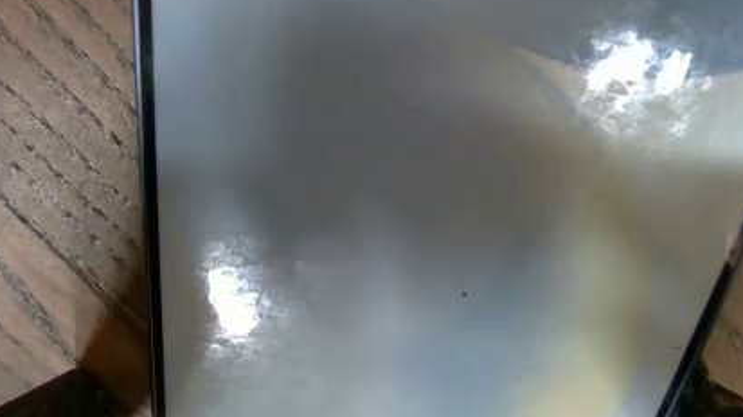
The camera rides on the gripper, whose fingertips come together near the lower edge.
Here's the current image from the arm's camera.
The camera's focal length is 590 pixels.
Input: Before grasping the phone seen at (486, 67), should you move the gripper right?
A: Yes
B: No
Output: A
